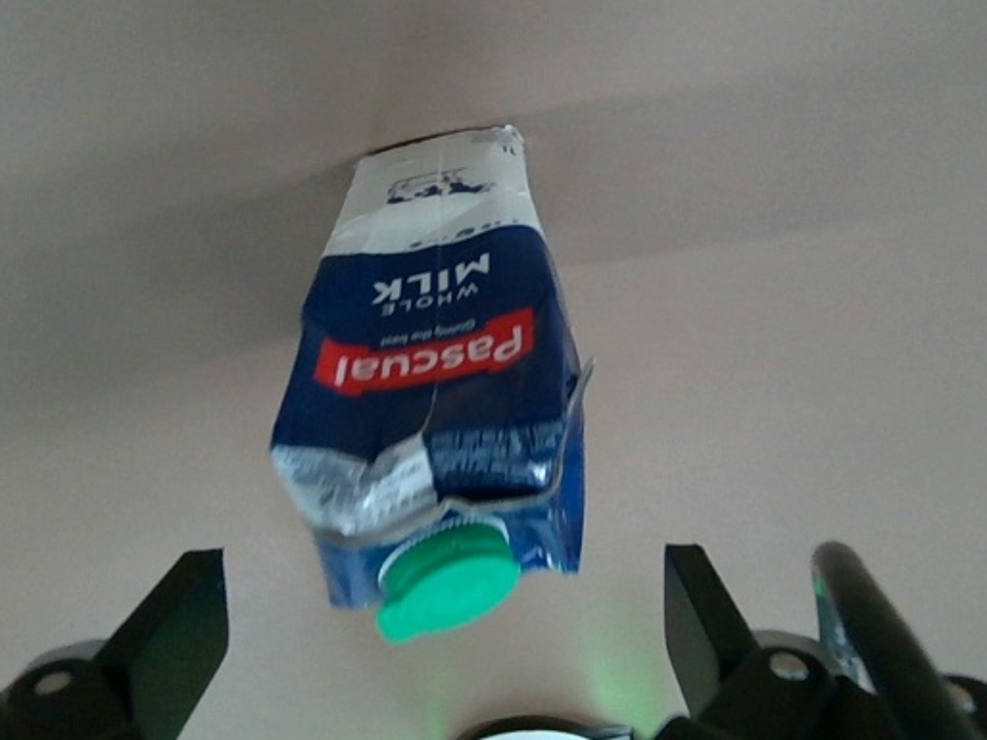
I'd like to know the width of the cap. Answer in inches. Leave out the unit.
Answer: 1.3
